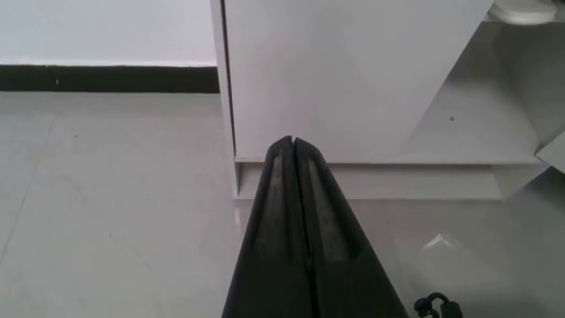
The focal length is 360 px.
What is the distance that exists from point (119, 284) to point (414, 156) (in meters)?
0.532

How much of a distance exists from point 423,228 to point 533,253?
0.670ft

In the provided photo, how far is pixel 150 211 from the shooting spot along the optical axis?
657 millimetres

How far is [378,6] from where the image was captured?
0.359 m

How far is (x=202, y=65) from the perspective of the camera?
761 mm

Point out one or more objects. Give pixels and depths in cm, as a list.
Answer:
- white wall (57,12): 64.4 cm

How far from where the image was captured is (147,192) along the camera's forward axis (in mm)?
677

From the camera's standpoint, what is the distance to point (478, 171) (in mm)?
737

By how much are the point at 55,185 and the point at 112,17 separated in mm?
340

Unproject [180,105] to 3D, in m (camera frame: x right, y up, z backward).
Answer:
(-0.229, 0.120, -0.794)

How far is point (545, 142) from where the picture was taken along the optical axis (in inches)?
23.65

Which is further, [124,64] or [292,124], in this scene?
[124,64]

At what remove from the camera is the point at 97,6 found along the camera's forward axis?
25.21 inches

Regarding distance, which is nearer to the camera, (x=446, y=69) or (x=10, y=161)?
(x=446, y=69)

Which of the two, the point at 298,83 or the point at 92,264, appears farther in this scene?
the point at 92,264

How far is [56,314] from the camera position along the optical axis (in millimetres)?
549

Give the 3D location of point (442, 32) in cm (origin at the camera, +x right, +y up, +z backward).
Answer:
(16.8, 13.3, -38.8)

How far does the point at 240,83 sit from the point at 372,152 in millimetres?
249
